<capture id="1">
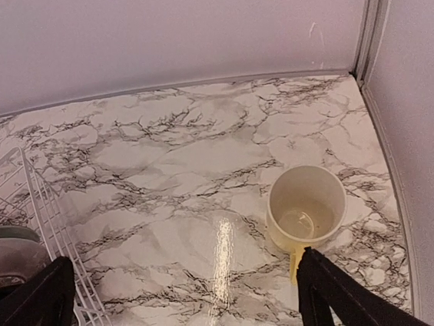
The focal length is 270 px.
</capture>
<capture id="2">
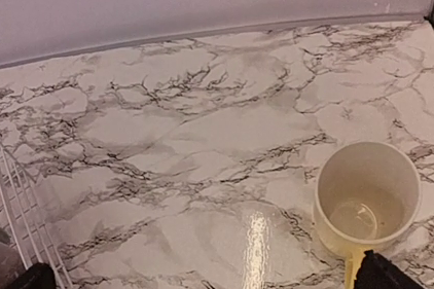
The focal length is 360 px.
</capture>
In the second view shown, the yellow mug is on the right.
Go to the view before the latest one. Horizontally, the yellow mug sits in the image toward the right.
